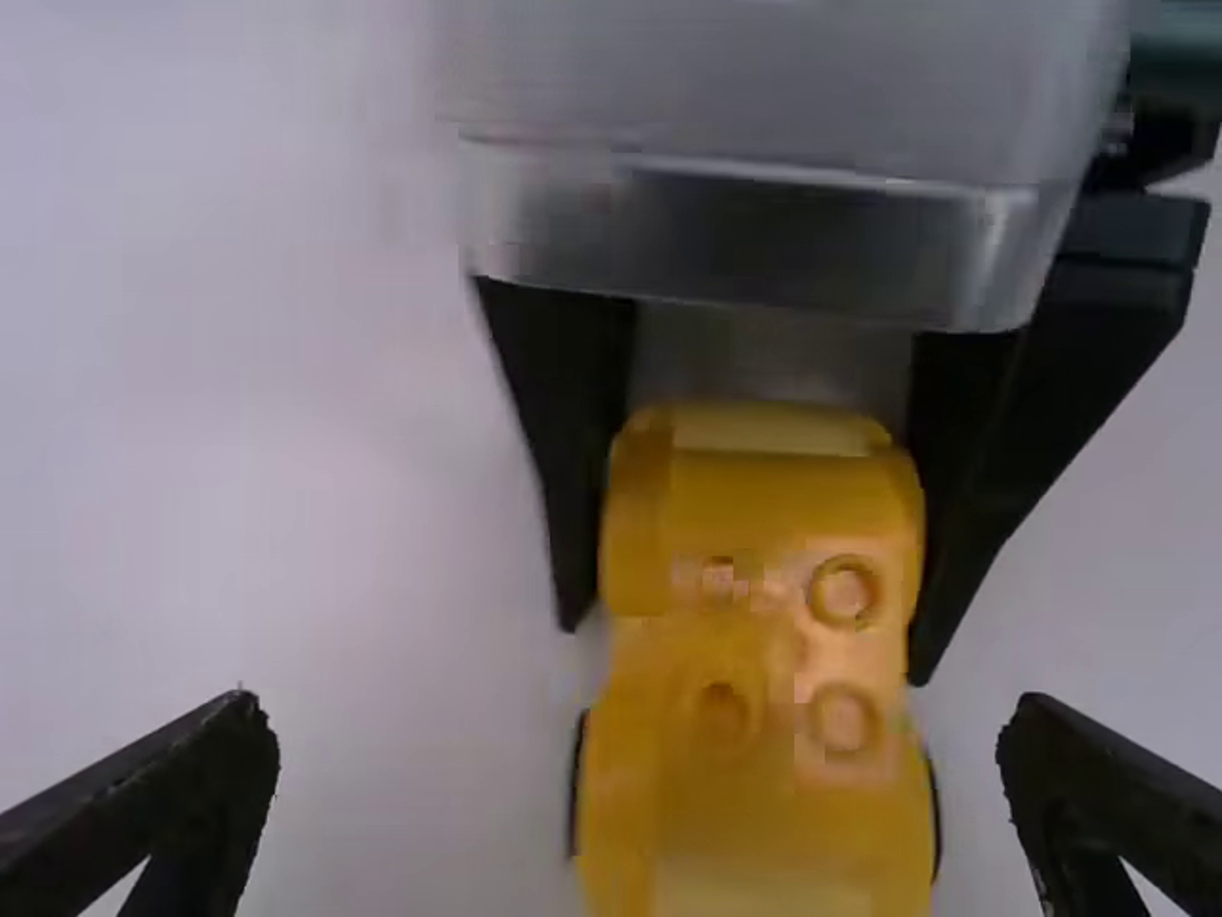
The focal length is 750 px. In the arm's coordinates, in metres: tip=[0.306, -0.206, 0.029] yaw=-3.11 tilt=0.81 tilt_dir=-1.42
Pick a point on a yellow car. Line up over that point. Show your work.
Yellow car: pixel (764, 669)
Where the gripper would land: (652, 735)
Gap right in the picture ~ 0.018 m
Gap up in the picture ~ 0.010 m
Picture right, in the arm's axes = (cos(yaw), sin(yaw)) = (cos(-3.11), sin(-3.11)) = (-1.000, -0.032)
Picture up, in the arm's axes = (-sin(yaw), cos(yaw)) = (0.032, -1.000)
Move = gap right * picture right + gap up * picture up = 0.018 * (-1.000, -0.032) + 0.010 * (0.032, -1.000) = (-0.018, -0.011) m
New position = tip + move = (0.306, -0.206) + (-0.018, -0.011) = (0.288, -0.217) m
Distance to move = sqrt((-0.018)**2 + (-0.011)**2) = 0.021 m
Lined up before the move (within 0.02 m)? 0.021 >= 0.02, so no
